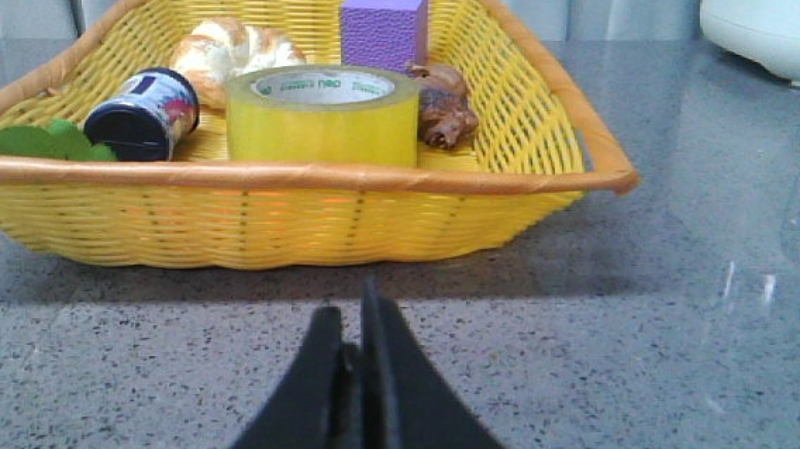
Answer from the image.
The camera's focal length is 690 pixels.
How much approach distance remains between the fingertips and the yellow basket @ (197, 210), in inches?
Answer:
5.9 in
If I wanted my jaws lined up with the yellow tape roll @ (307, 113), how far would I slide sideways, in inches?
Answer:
0.9 in left
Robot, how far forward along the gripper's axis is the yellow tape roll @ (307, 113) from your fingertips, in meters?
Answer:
0.232 m
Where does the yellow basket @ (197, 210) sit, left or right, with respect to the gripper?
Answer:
left
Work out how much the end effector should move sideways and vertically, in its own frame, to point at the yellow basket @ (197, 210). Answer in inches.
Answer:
2.4 in left, then 1.6 in down
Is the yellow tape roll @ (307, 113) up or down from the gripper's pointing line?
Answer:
down
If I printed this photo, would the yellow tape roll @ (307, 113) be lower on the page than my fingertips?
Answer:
no
